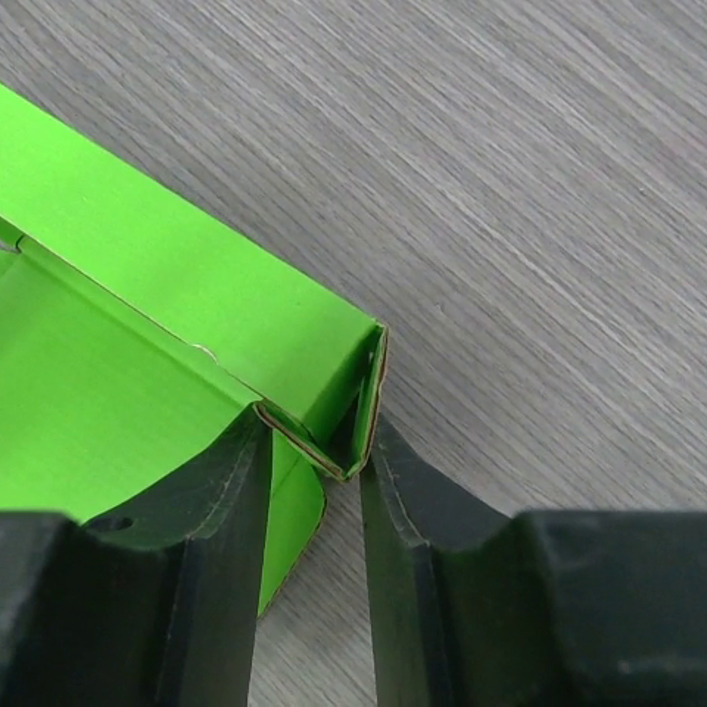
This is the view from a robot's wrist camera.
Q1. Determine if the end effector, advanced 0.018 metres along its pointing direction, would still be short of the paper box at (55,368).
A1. Yes.

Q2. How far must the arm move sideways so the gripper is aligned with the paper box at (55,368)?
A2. 8 centimetres left.

